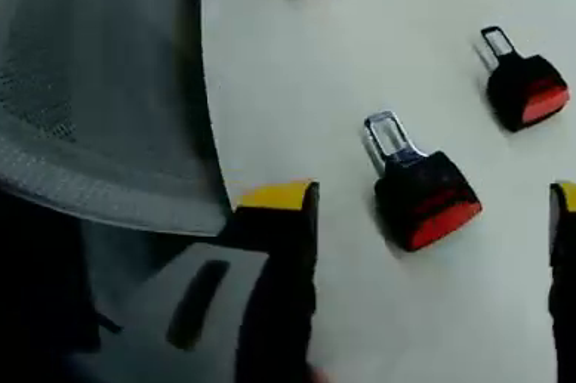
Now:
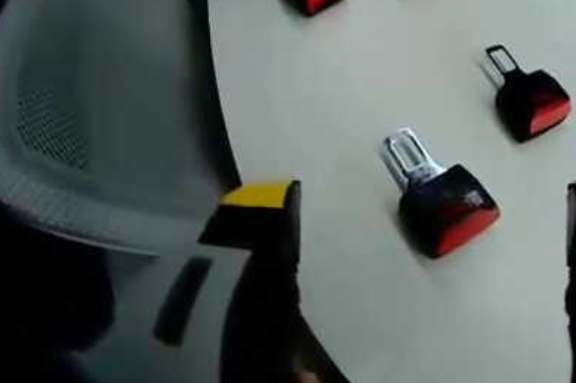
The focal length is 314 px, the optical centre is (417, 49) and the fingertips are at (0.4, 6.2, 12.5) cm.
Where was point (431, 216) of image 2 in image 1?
[408, 205]
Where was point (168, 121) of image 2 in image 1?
[155, 94]
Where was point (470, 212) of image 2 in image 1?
[449, 203]
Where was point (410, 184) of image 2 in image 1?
[388, 169]
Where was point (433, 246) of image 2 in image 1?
[408, 237]
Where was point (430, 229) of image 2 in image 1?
[406, 220]
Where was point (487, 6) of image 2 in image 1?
out of view
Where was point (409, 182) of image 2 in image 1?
[387, 167]
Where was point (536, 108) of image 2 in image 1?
[530, 96]
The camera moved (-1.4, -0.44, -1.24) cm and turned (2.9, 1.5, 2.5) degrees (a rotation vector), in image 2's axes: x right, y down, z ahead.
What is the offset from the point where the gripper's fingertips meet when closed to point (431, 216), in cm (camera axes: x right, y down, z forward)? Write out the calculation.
Same point in image 1: (408, 205)
Lens distortion: too large to triangulate
Depth by eye ≈ 16.3 cm
Right of the camera ≈ 0.8 cm
Down from the camera ≈ 9.6 cm
Offset = (right, down, depth) - fingertips = (0.8, 9.6, 16.3) - (0.4, 6.2, 12.5) = (0.4, 3.4, 3.8) cm
Between the fingers? no
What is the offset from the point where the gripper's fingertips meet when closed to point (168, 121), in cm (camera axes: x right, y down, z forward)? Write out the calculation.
Same point in image 1: (155, 94)
Lens distortion: too large to triangulate
Depth by eye ≈ 17.8 cm
Right of the camera ≈ -19.0 cm
Down from the camera ≈ 5.5 cm
Offset = (right, down, depth) - fingertips = (-19.0, 5.5, 17.8) - (0.4, 6.2, 12.5) = (-19.4, -0.7, 5.3) cm
Between the fingers? no
